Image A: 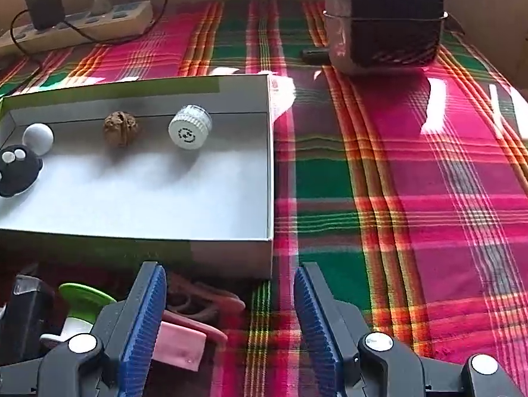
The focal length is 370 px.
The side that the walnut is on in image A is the left.
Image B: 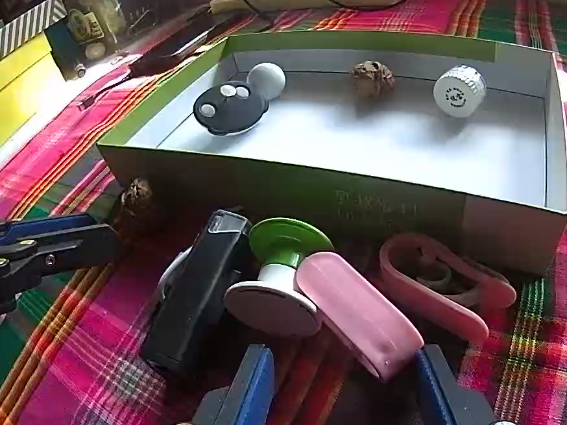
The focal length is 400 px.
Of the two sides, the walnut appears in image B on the right.
